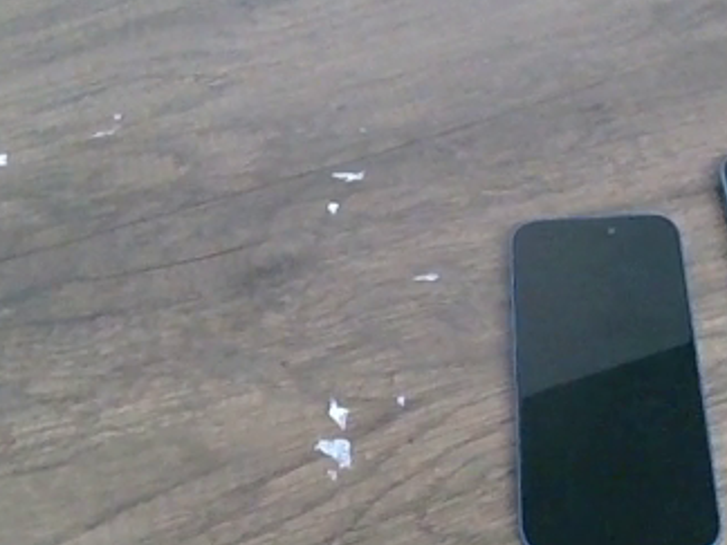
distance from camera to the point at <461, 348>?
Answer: 36.1 cm.
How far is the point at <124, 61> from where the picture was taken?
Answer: 49.6 cm.
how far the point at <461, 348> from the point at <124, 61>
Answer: 26.1 cm.
